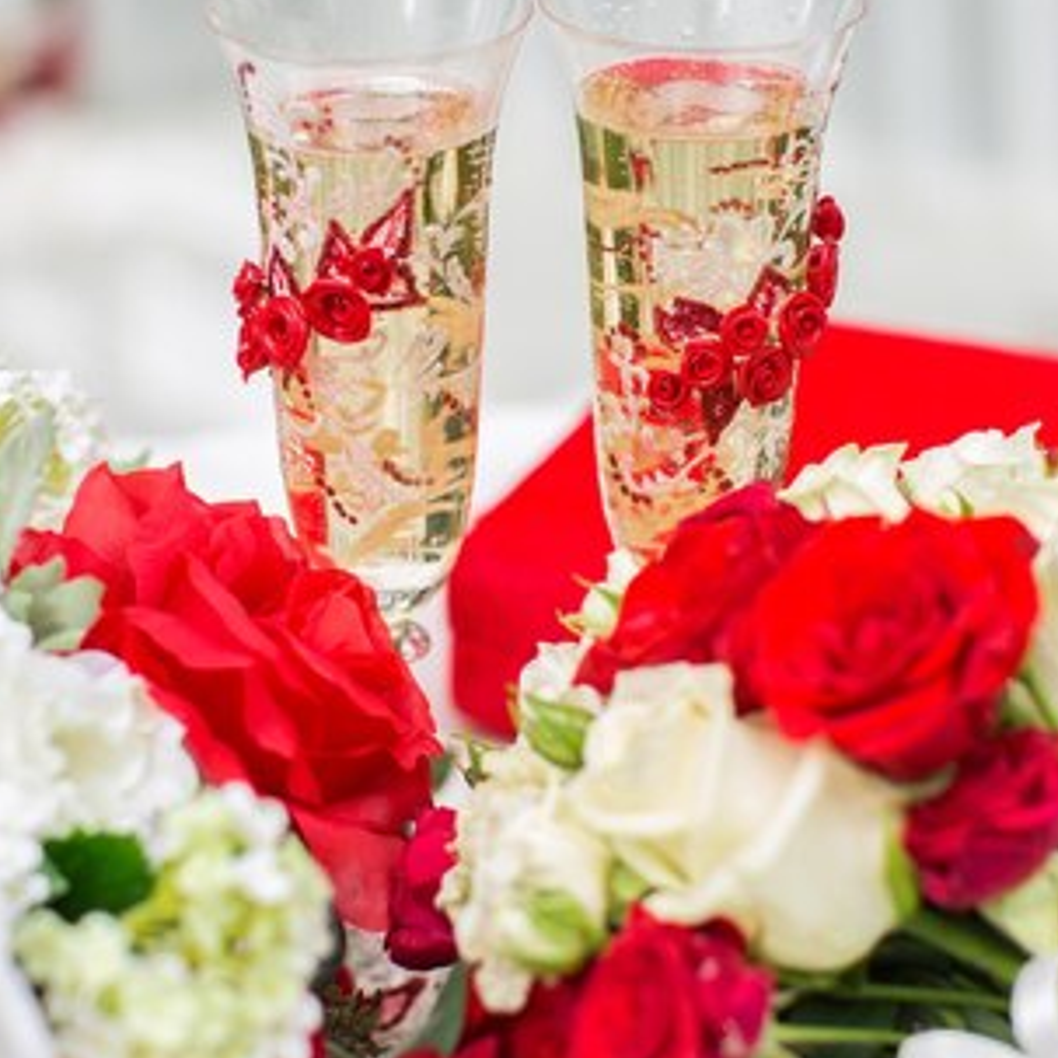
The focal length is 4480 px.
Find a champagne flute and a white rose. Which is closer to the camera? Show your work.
Champagne flute: pixel (375, 246), depth ≈ 92.1 cm
White rose: pixel (741, 818), depth ≈ 77.7 cm
Compare the depths: 77.7 < 92.1
Closer: white rose
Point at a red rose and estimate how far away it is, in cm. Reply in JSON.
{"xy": [260, 665], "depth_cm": 82.5}
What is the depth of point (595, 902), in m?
0.783
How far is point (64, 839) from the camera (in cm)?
77.4
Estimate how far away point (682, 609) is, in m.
0.807
